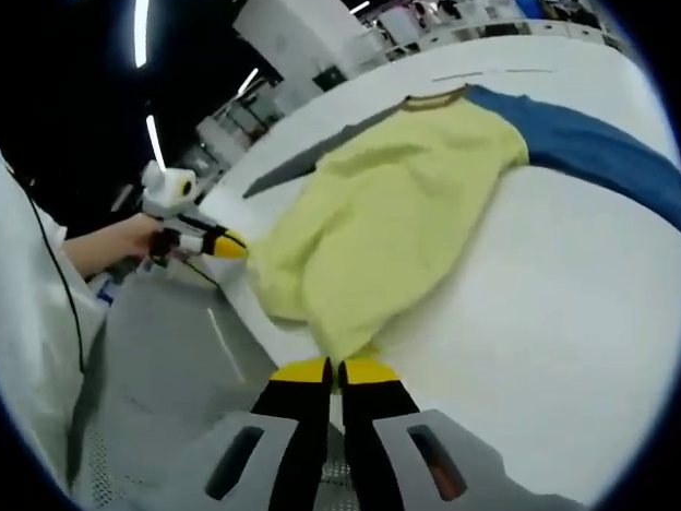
Query: camera distance: point [508, 187] less than point [451, 373]? Reply YES or NO.
Result: NO
Query: In terms of distance from the camera, does point [177, 218] exceed point [295, 328]? Reply YES or NO.
Result: YES
Query: Which of point [410, 417] and point [415, 354] is at the greater distance from the camera? Tell me briefly.
Result: Of the two, point [410, 417] and point [415, 354], the farther is point [415, 354].
Query: Tell me how far into the scene point [462, 405] sits, measured from the camera. Roughly is fine. Tell me briefly.
Result: Looking through the camera, point [462, 405] is about 87 millimeters away.
